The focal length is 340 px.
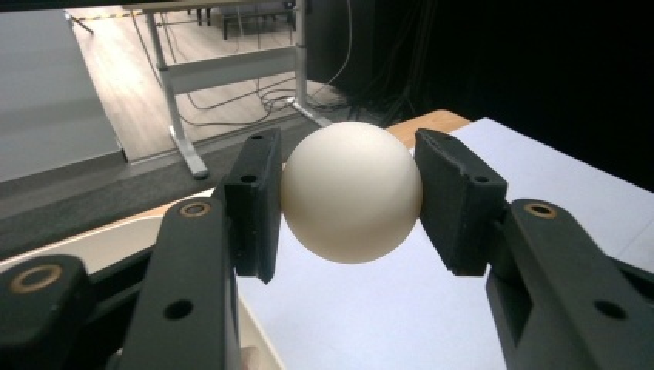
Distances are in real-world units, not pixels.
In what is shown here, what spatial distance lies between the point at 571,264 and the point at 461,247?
1.05 inches

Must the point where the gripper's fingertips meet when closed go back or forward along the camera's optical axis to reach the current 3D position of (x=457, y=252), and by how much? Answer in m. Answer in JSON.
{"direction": "back", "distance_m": 0.022}

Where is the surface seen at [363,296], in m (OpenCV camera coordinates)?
(0.037, 0.112, 0.334)

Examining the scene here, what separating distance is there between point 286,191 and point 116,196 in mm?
1611

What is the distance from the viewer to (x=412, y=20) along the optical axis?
1.554 metres

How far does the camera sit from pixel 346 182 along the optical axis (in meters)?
0.100

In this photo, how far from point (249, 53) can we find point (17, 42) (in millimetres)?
930

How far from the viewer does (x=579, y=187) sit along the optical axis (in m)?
0.499

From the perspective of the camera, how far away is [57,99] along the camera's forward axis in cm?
140.3

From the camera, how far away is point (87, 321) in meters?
0.061

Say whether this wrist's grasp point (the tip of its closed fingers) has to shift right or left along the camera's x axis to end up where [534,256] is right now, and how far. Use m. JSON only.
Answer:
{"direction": "right", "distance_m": 0.034}

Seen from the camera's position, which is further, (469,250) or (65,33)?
(65,33)

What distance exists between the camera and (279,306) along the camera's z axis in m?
0.322

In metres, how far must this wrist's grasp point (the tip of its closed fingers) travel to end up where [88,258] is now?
0.186

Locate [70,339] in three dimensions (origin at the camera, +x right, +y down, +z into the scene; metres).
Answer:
(-0.042, 0.025, 0.055)

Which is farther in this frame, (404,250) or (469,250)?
(404,250)

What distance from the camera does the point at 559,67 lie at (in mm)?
1122

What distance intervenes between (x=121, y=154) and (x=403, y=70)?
1476 mm

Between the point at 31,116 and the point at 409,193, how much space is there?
5.937 feet

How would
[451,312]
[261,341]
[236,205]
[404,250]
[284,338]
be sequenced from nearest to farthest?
1. [236,205]
2. [261,341]
3. [284,338]
4. [451,312]
5. [404,250]

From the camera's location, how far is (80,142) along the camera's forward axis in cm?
152.9

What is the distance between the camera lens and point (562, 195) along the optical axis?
0.484m

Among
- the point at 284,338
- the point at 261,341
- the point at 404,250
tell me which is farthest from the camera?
the point at 404,250

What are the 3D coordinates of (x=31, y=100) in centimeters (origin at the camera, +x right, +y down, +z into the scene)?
(-120.3, -34.4, 135.5)

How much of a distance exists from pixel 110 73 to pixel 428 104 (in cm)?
241.5

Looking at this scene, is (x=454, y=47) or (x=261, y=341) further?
(x=454, y=47)

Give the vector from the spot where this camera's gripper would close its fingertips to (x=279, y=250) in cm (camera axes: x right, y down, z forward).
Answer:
(-5.7, 7.8, 27.0)
